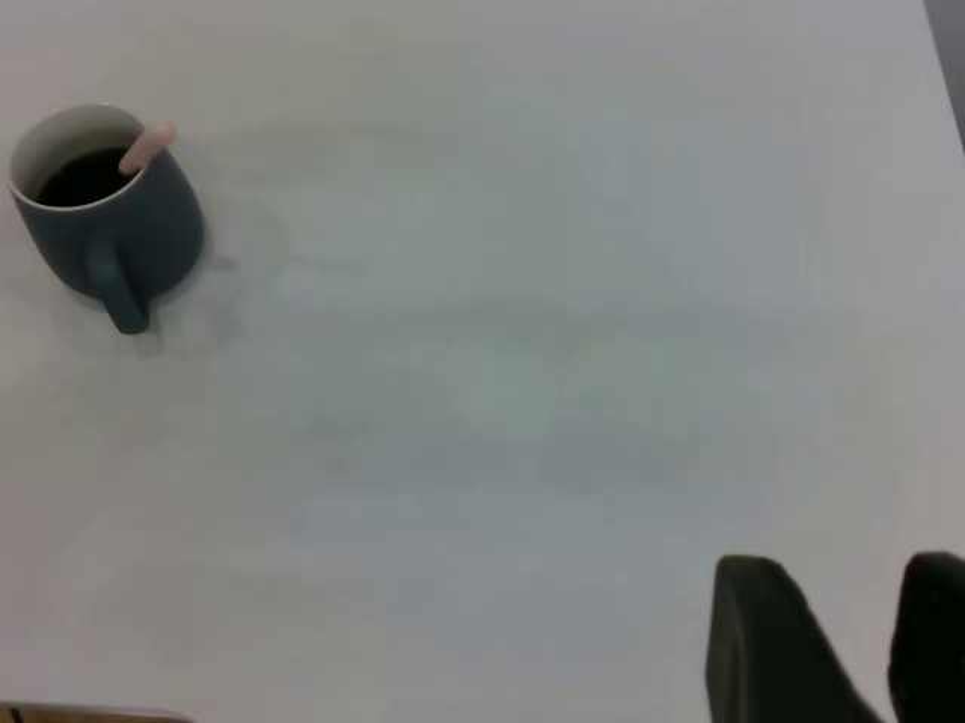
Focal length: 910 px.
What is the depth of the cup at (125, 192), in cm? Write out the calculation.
True size: about 9.9 cm
Opposite edges: (51, 267), (168, 150)
Apparent size = sqrt((168 - 51)^2 + (267 - 150)^2) = 165 px
Depth = focal length * true size / apparent size = 910 * 9.9 / 165 = 54.6 cm
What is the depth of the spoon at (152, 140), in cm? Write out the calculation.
True size: about 3.9 cm
Opposite edges: (121, 172), (170, 123)
Apparent size = sqrt((170 - 121)^2 + (172 - 123)^2) = 69 px
Depth = focal length * true size / apparent size = 910 * 3.9 / 69 = 51.4 cm
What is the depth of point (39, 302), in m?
0.56
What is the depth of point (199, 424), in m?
0.52
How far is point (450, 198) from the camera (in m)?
0.60
